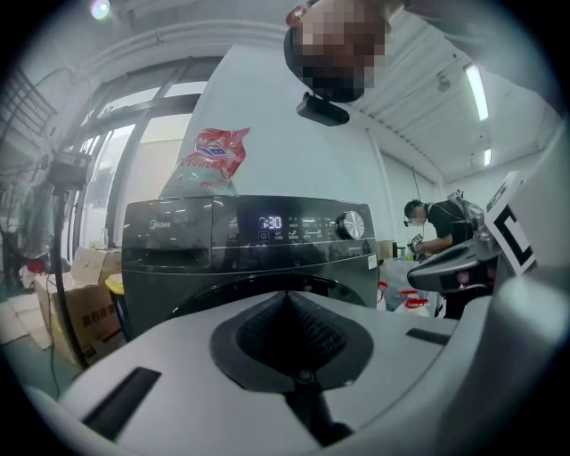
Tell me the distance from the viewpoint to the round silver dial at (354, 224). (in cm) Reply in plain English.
The round silver dial at (354, 224) sits 28.2 cm from the camera.

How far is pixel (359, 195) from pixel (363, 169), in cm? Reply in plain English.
Pixel (359, 195) and pixel (363, 169) sit about 43.8 cm from each other.

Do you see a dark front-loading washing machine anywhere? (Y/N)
Y

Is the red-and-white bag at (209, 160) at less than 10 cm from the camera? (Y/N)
N

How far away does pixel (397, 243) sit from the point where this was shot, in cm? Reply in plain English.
Seen from the camera, pixel (397, 243) lies at a depth of 145.6 cm.

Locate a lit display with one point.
(270, 223)

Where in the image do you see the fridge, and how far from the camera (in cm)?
I can't spot any fridge.

